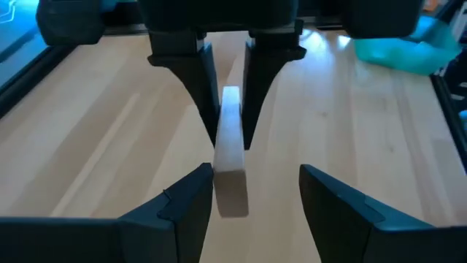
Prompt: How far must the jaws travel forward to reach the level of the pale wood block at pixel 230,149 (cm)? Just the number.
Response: 2.1

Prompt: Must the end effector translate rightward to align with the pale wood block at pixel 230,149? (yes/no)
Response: no

